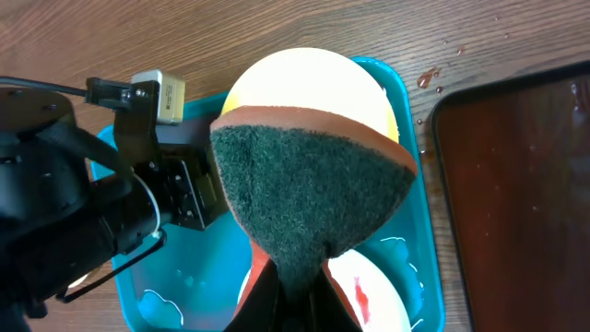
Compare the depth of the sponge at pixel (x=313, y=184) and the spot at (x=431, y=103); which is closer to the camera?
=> The sponge at pixel (x=313, y=184) is in front.
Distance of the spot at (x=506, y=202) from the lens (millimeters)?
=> Approximately 270 mm.
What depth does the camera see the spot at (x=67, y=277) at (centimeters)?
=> Close to 18.4 cm.
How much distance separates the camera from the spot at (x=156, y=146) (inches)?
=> Looks like 9.3 in.
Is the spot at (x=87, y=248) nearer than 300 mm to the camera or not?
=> Yes.
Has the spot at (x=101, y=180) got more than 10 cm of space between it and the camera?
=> Yes.
